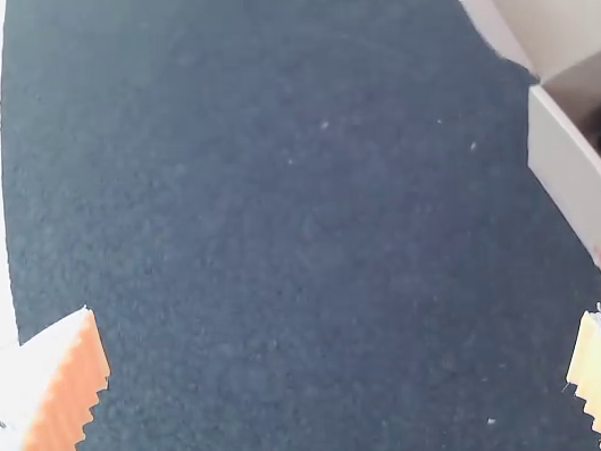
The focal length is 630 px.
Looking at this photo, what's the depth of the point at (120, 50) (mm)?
538 mm
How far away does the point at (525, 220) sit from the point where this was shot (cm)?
36.5 cm
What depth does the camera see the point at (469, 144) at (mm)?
397 mm
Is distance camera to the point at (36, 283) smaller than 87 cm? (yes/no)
Yes
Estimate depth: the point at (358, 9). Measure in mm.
473 mm
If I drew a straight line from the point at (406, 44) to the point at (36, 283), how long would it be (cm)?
34.1 cm
